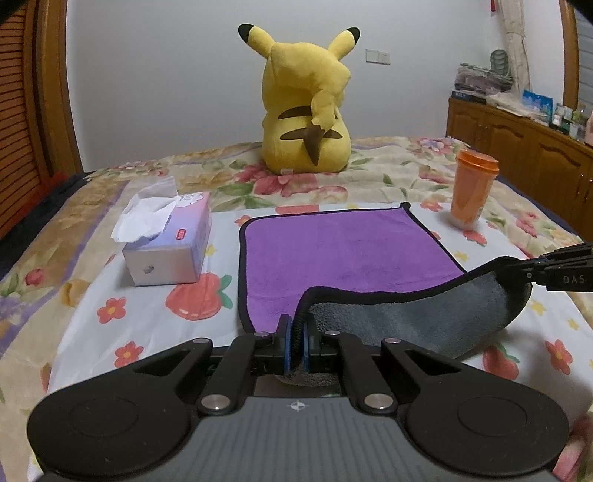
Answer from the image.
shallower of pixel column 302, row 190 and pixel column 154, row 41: Pixel column 302, row 190.
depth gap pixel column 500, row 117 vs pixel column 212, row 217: 668 mm.
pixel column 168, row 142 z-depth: 1436 mm.
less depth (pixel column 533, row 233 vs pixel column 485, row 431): Pixel column 485, row 431.
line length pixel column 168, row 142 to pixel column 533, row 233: 1775 mm.
